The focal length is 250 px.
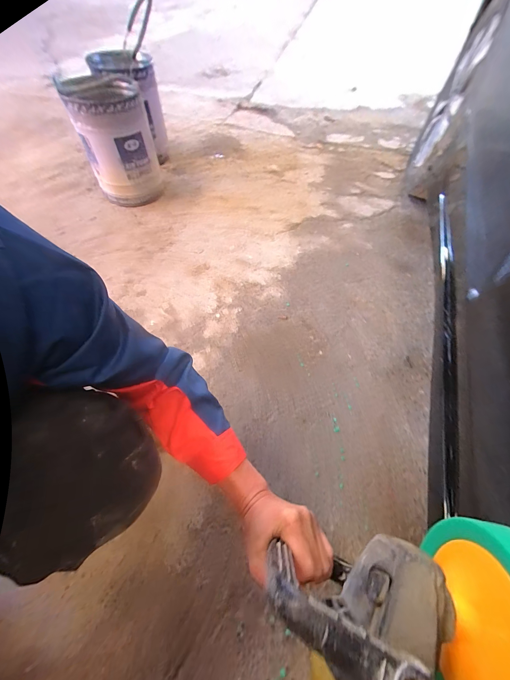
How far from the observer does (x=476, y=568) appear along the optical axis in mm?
223

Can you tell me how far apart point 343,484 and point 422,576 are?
41.0cm

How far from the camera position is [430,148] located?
1.101 m

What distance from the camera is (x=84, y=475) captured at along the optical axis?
0.191m

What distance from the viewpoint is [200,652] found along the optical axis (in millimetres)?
436

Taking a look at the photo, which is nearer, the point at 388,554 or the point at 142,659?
the point at 388,554

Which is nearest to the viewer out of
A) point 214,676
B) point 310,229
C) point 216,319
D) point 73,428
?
point 73,428

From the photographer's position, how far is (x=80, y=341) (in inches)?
9.01

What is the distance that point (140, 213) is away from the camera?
1.083 meters

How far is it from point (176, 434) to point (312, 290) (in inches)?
26.87

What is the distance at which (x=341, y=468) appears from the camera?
59.6 cm

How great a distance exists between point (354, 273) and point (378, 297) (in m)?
0.136

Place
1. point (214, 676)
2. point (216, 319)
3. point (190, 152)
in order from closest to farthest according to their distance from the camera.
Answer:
point (214, 676)
point (216, 319)
point (190, 152)

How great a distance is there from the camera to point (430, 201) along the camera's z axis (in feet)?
3.545

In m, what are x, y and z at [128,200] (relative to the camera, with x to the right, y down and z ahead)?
(-0.543, -0.598, 1.076)

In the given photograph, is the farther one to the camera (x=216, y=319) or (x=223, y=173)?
(x=223, y=173)

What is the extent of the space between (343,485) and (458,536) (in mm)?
348

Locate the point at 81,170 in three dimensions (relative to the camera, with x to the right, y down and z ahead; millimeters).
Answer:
(-858, -841, 1244)

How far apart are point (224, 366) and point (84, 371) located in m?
0.483

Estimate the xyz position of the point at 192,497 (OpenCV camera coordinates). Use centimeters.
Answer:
(-13.6, 34.4, 55.0)

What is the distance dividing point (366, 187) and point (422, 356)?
1.001 metres

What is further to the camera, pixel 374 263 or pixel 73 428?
pixel 374 263

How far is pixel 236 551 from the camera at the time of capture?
1.654ft
